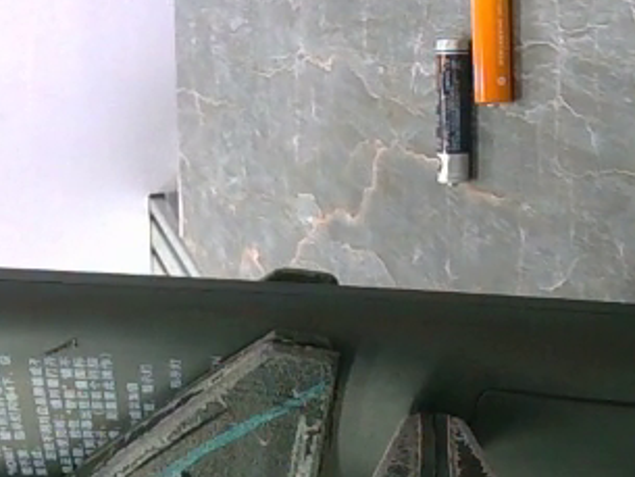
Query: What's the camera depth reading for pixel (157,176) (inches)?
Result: 25.3 inches
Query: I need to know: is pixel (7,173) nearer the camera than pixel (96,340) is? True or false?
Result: false
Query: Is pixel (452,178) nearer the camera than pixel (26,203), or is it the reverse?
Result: pixel (452,178)
